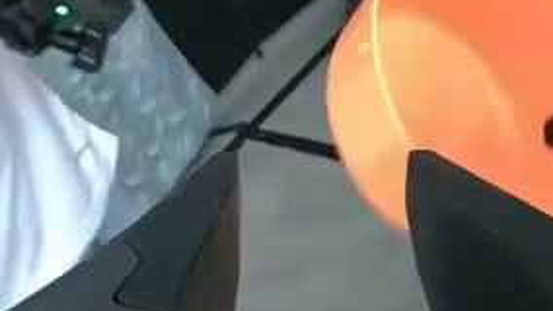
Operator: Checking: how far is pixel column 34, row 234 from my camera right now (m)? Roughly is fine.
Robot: ~0.74m
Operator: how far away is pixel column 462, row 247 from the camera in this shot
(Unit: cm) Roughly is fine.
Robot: ~9cm
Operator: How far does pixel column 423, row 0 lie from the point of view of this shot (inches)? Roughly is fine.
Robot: ~10in
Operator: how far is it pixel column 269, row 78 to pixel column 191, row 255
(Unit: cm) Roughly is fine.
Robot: ~266cm
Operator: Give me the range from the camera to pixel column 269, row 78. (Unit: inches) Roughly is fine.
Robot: ~107in
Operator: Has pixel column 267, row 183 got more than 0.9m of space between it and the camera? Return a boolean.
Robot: True
